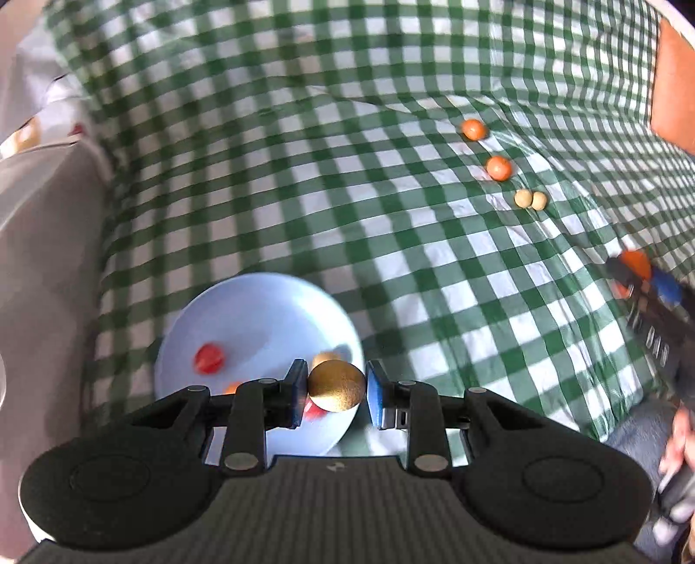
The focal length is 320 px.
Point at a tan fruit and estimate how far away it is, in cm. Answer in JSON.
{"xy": [336, 384], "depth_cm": 13.1}
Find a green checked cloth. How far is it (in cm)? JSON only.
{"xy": [281, 136], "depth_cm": 45.7}
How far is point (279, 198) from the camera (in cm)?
40.0
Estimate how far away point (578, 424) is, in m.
0.250
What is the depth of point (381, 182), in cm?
40.8
